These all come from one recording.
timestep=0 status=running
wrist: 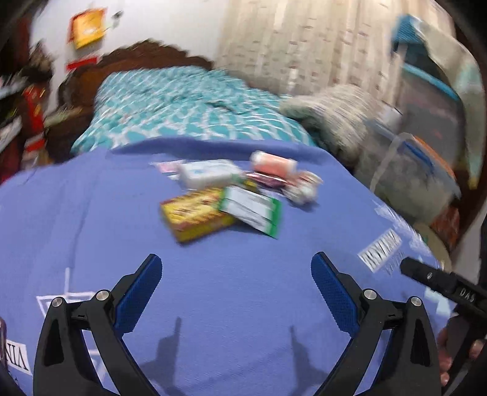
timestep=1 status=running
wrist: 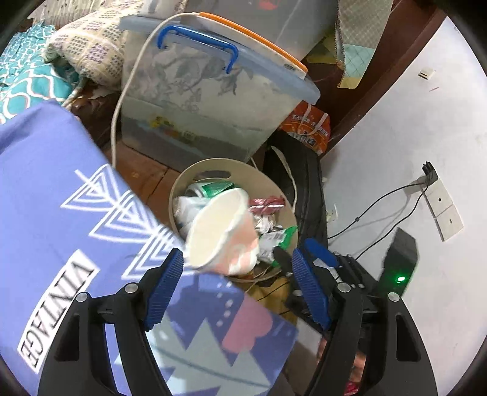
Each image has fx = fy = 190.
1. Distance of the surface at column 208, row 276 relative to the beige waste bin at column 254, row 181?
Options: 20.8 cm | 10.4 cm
20.8 cm
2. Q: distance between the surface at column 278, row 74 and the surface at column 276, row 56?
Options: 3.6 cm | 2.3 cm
3.6 cm
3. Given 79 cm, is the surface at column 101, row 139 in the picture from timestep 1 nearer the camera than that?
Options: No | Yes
Yes
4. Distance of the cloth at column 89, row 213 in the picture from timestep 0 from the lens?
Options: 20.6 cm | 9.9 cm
20.6 cm
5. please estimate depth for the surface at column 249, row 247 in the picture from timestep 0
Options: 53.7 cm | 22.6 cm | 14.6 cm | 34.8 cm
22.6 cm
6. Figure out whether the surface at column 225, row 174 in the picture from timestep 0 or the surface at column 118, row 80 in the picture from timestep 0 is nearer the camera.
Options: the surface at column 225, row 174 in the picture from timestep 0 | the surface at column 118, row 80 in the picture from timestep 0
the surface at column 225, row 174 in the picture from timestep 0
